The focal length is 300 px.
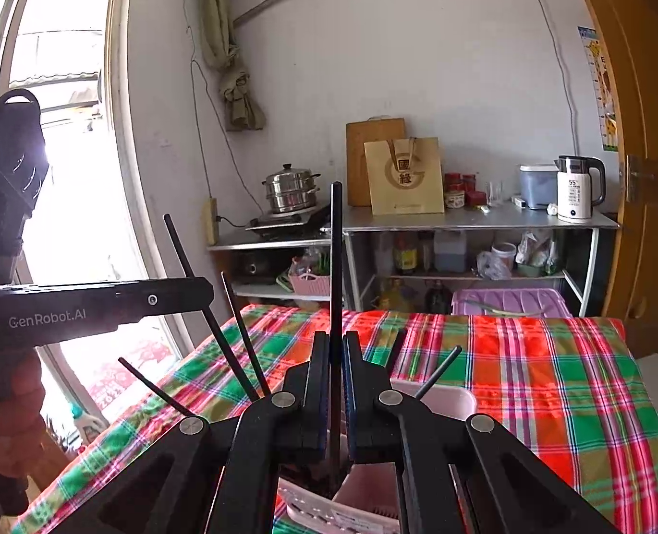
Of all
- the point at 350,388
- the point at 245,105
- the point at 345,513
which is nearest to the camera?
the point at 350,388

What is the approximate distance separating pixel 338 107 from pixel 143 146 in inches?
39.14

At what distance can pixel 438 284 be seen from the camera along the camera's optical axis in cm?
145.5

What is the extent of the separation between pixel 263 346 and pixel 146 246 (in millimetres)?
1025

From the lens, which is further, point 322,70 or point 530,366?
point 322,70

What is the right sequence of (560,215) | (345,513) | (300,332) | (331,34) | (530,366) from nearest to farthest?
(345,513)
(530,366)
(300,332)
(560,215)
(331,34)

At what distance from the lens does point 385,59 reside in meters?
1.211

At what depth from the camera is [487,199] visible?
3.960 feet

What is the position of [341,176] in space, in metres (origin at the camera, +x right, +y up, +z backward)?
(0.068, 0.485, -1.540)

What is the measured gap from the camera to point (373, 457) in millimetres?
67

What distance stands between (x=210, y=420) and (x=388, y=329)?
322 millimetres

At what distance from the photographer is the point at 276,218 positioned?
1.322 m

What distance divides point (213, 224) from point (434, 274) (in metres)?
1.133

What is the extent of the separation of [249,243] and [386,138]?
0.828 meters

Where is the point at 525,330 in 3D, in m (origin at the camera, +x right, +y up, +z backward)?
(0.323, -0.106, -0.402)

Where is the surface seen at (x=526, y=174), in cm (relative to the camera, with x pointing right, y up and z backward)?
(83.4, 39.3, -100.5)

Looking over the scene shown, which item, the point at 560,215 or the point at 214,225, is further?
the point at 214,225

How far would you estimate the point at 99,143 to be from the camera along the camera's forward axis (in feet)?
3.864

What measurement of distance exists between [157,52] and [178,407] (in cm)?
157.4

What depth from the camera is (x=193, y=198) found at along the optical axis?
1326 millimetres

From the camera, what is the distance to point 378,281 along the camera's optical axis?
1.530 m

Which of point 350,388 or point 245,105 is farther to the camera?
point 245,105

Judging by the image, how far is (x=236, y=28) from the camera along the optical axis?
1350 mm
